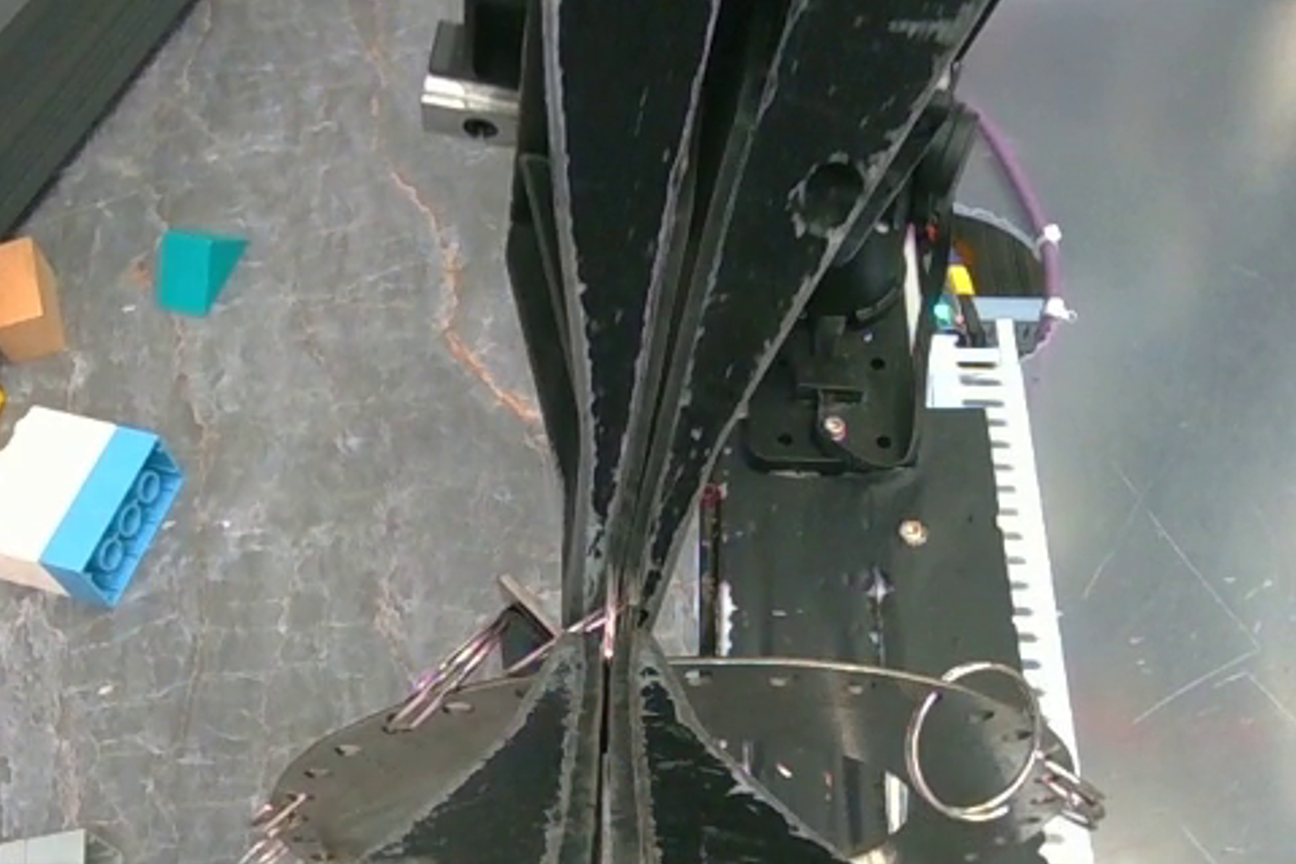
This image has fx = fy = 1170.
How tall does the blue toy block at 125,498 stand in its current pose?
In this pose, the height of the blue toy block at 125,498 is 3.3 centimetres.
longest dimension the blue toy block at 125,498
The estimate for the length of the blue toy block at 125,498 is 6.8 centimetres.
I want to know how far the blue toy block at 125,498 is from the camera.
In camera coordinates, the blue toy block at 125,498 has a depth of 44.8 centimetres.
